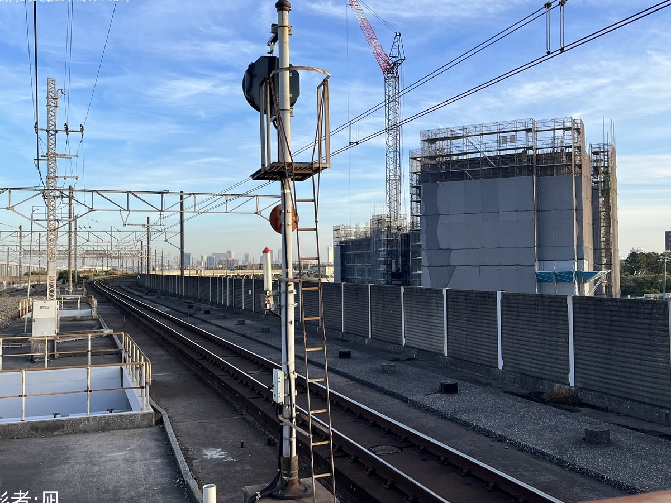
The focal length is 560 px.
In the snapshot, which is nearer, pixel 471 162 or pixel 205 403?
pixel 205 403

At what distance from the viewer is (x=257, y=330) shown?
29.6 m

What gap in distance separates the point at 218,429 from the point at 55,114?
90.1 feet

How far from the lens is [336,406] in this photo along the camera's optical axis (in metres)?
13.1

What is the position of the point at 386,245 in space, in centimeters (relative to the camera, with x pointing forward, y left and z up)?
(7693, -698, 86)

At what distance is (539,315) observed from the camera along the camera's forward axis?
14.7 meters

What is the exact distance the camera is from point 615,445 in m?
9.81

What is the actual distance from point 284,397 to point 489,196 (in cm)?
4453

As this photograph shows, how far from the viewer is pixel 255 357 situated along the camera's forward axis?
1944 cm

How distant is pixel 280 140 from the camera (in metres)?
6.02

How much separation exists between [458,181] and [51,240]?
1305 inches

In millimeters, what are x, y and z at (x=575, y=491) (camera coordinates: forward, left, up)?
(7883, -3341, -3341)

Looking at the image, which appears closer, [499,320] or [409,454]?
[409,454]

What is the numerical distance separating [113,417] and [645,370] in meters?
10.9

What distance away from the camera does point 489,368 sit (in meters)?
16.3

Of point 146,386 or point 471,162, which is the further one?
point 471,162

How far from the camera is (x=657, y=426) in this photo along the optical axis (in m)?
11.2

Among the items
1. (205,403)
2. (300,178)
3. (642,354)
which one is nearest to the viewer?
(300,178)

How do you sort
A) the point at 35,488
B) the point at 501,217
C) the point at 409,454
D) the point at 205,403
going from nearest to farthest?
the point at 35,488 → the point at 409,454 → the point at 205,403 → the point at 501,217

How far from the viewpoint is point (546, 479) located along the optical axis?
835cm

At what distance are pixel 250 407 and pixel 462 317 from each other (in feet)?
24.5

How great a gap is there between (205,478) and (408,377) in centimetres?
816

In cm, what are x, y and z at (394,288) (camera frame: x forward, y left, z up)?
(2135, -223, -140)
